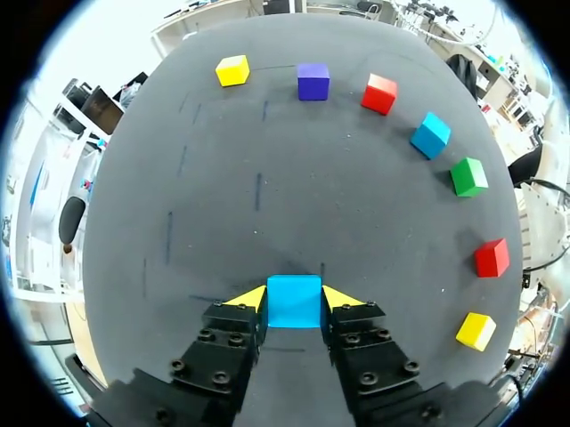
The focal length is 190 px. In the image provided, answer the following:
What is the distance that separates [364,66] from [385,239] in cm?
23.9

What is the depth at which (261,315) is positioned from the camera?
0.086 meters

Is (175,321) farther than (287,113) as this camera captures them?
No

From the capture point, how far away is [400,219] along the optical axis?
13.4 cm

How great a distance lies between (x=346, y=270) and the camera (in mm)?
127

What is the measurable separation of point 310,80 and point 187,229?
17.4 centimetres

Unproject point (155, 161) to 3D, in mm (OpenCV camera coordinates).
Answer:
(-155, -63, 162)

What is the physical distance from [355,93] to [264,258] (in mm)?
195

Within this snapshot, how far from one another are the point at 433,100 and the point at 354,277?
26.3 centimetres

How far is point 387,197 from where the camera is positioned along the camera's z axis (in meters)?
0.139

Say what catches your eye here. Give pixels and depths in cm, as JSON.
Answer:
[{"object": "small bright-blue cube", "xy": [293, 304], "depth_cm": 9.3}]

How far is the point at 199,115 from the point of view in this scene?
17.3 centimetres

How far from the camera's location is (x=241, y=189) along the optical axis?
0.146m

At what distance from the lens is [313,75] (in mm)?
139

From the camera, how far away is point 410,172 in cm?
14.3

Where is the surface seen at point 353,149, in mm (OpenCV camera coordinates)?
(52, -59, 150)

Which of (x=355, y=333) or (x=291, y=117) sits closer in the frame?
(x=355, y=333)

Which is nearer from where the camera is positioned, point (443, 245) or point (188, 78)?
point (443, 245)
